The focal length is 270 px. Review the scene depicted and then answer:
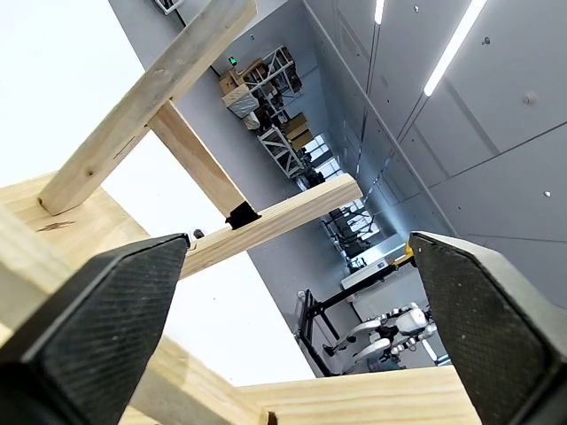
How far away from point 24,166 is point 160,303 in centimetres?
25.0

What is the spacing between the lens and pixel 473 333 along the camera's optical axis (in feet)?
0.217

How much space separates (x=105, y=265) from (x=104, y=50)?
59.1 centimetres

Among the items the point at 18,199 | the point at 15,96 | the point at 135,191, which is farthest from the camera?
the point at 135,191

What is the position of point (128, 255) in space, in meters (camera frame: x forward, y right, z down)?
(0.067, -0.041, 0.007)

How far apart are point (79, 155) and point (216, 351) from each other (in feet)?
0.790

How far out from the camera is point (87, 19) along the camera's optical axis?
0.476 m

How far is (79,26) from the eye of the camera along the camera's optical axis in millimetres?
438

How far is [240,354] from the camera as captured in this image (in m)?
0.349

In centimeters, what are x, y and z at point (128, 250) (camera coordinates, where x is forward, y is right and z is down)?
(7.0, -4.3, 0.6)

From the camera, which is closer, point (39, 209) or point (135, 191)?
point (39, 209)

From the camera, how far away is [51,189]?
7.76 inches

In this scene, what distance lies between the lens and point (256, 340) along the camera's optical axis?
0.402m

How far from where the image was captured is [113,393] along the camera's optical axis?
0.198 ft

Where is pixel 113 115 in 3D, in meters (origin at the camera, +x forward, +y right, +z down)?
(0.173, -0.116, -0.071)

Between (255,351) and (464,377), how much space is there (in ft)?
1.167

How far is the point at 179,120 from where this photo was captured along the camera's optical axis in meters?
0.190

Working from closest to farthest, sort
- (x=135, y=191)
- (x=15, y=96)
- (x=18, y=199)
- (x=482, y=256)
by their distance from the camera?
(x=482, y=256)
(x=18, y=199)
(x=15, y=96)
(x=135, y=191)

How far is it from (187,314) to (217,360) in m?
0.063

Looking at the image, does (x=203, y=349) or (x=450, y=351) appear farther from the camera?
(x=203, y=349)

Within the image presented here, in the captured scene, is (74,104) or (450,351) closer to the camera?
(450,351)

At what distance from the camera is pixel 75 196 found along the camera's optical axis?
0.204 meters

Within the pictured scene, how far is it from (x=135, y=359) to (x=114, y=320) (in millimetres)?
15
